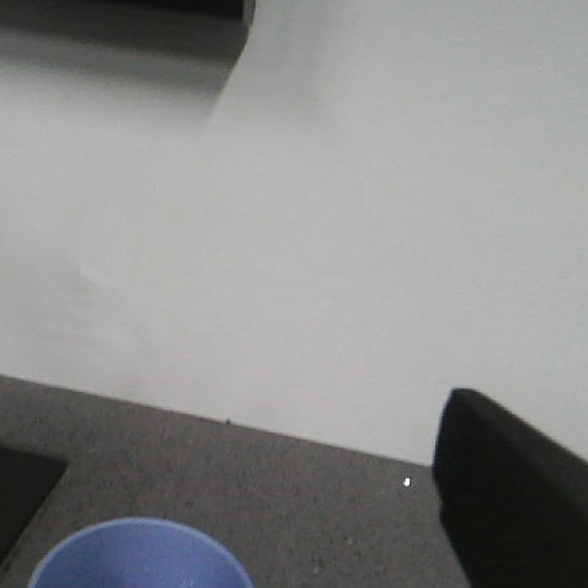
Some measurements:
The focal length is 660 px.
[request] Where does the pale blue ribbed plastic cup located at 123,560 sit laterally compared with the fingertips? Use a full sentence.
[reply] Taken left-right from the claw, the pale blue ribbed plastic cup located at 123,560 is located 3.8 centimeters left.
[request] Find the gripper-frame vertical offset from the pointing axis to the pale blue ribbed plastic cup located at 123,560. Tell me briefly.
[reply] It's 14.1 centimeters down.
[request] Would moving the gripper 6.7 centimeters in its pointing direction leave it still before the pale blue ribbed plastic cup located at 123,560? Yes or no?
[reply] yes
